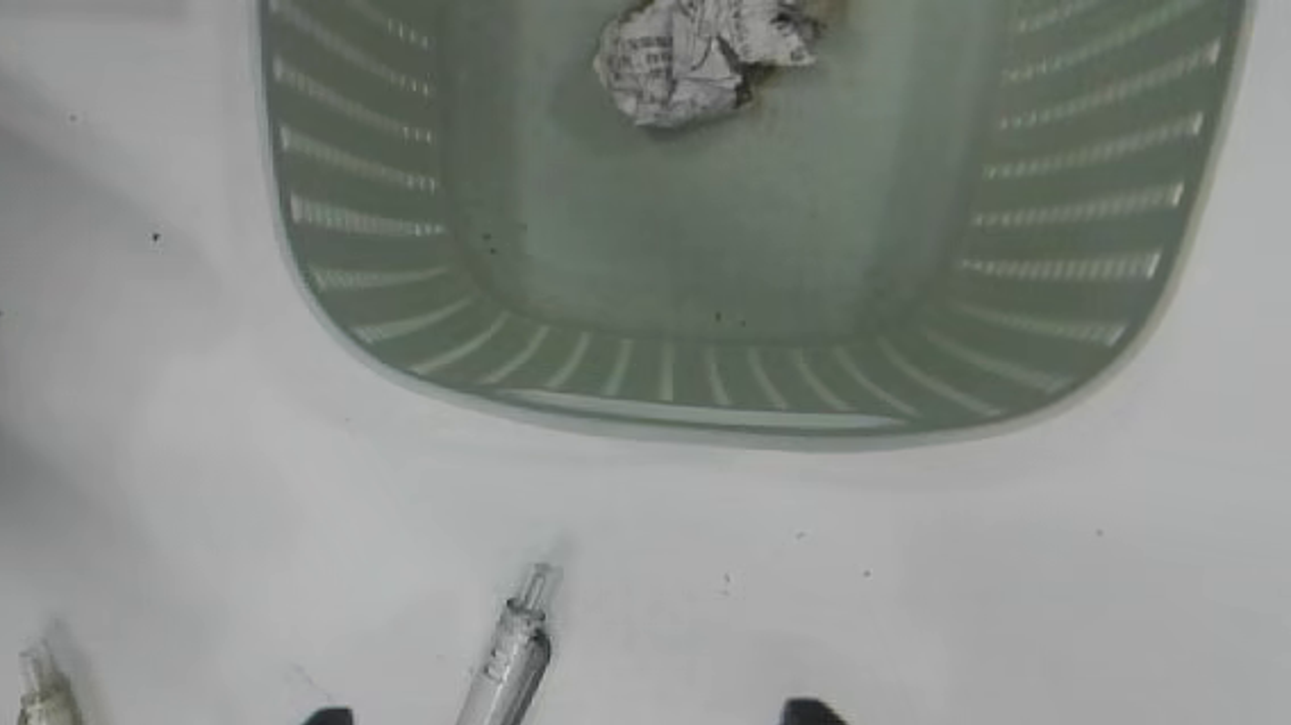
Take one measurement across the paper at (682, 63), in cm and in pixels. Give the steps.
Real size ~ 4.7 cm
Edge pixels: (594, 63), (810, 63)
Size in the image = 810 - 594 = 216 px
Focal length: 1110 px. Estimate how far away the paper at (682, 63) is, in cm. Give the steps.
Depth = focal length * real size / size in the image = 1110 * 4.7 / 216 = 24.2 cm
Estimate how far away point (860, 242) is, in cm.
26.0
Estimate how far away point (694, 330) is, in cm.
26.5
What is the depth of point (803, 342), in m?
0.262
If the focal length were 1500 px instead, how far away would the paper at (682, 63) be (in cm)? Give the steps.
Depth = focal length * real size / size in the image = 1500 * 4.7 / 216 = 32.6 cm
